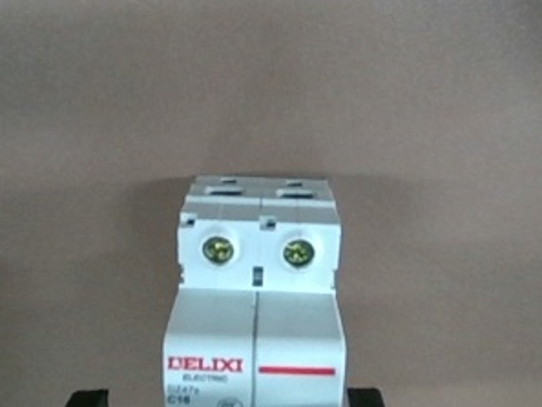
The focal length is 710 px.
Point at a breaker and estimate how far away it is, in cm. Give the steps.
Position in the image: (254, 345)
Edges: (163, 364), (343, 364)
Size in pixels = 343 - 163 = 180 px
Physical size ≈ 3.5 cm
Distance = focal length × physical size / size in pixels = 710 × 3.5 / 180 = 13.8 cm
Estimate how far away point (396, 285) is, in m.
0.201
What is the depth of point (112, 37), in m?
0.183
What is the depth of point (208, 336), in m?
0.138
